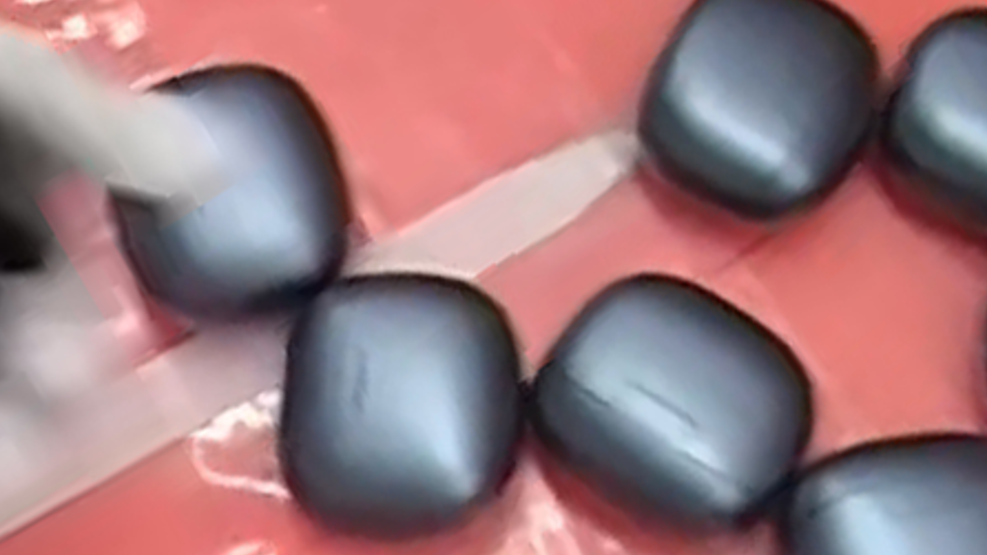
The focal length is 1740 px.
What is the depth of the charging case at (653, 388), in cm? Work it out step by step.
Edge pixels: (565, 327), (784, 488)
True span ≈ 5.8 cm
Span in pixels = √((784 − 565)² + (488 − 327)²) = 272 px
Depth = focal length × true span / span in pixels = 1740 × 5.8 / 272 = 37.1 cm
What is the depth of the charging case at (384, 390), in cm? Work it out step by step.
Edge pixels: (400, 273), (400, 538)
True span ≈ 5.6 cm
Span in pixels = 538 − 273 = 265 px
Depth = focal length × true span / span in pixels = 1740 × 5.6 / 265 = 36.8 cm
